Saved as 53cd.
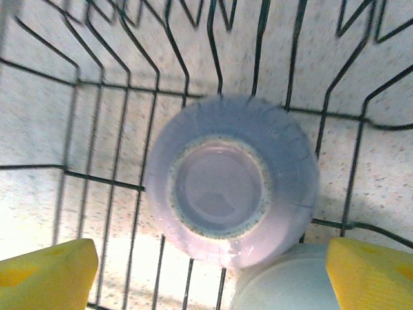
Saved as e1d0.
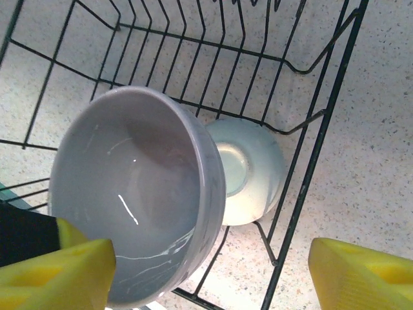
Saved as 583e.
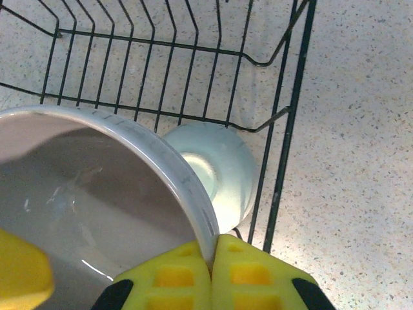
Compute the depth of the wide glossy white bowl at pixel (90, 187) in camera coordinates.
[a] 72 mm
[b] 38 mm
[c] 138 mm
c
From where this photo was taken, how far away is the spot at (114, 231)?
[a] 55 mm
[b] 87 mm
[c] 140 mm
c
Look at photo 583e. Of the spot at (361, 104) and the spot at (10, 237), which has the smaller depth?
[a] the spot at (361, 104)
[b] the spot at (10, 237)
b
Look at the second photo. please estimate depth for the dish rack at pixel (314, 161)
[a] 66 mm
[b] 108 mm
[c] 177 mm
c
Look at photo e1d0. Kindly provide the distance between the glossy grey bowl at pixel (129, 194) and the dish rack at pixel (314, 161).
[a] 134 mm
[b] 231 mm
a
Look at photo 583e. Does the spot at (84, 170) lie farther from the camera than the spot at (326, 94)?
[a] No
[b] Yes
a
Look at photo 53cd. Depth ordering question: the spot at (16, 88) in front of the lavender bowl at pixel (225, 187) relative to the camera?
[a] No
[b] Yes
a
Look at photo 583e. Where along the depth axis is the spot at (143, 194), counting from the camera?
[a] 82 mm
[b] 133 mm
b
